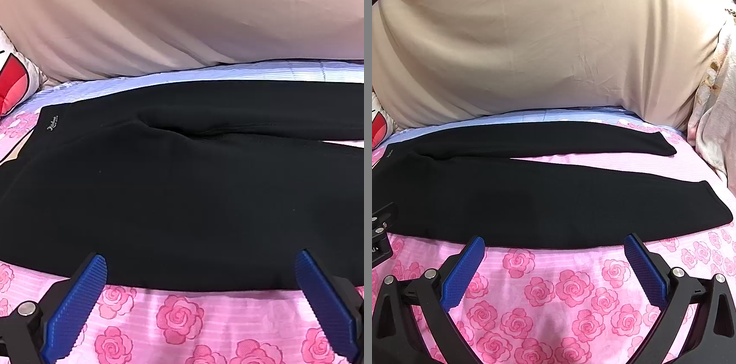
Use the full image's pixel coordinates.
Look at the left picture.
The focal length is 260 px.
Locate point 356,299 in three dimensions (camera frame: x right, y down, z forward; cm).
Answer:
(5.9, 4.1, 6.9)

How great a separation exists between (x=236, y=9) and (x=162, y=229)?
0.37 m

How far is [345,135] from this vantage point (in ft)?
0.94

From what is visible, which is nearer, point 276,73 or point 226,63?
point 276,73

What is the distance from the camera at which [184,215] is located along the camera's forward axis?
23.7cm

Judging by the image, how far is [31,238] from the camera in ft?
0.80

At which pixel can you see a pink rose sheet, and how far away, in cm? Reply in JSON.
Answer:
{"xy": [202, 363], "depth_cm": 14.6}

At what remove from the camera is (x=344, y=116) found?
30.7cm

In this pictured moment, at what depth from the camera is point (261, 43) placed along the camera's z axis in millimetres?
430

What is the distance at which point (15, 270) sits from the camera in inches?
8.76

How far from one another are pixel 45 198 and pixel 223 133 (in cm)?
22.9

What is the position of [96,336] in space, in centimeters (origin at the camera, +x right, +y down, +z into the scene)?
(-6.7, 11.8, 16.9)

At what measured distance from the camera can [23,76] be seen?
0.55 meters

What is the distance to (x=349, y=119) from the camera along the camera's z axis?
30.2 centimetres

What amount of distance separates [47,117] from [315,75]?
0.53 m

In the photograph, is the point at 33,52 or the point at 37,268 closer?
the point at 37,268

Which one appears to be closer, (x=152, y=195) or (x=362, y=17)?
(x=152, y=195)

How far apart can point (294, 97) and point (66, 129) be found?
37.2 cm
